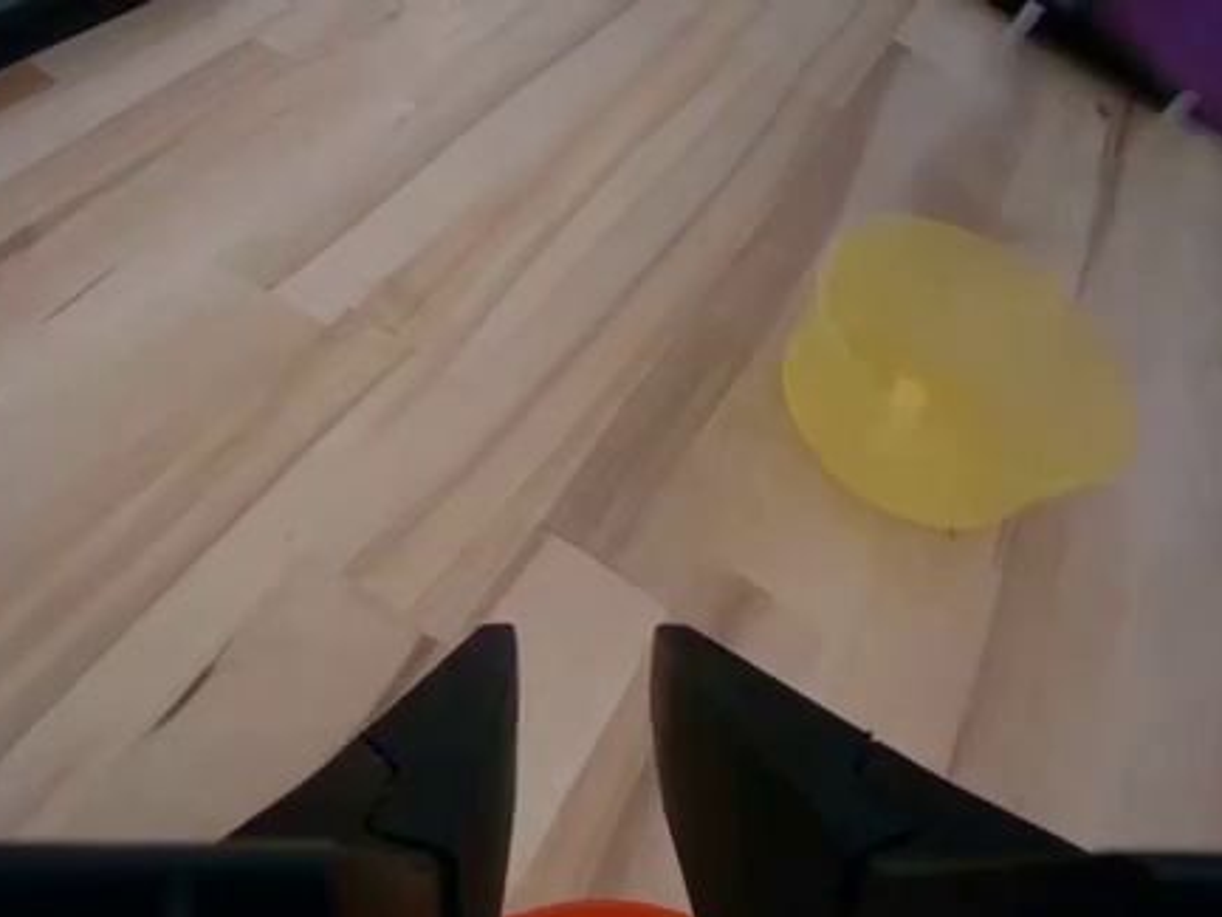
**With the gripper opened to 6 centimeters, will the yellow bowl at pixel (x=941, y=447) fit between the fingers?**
no

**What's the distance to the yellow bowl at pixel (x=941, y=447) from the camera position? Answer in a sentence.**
Seen from the camera, the yellow bowl at pixel (x=941, y=447) lies at a depth of 0.28 meters.

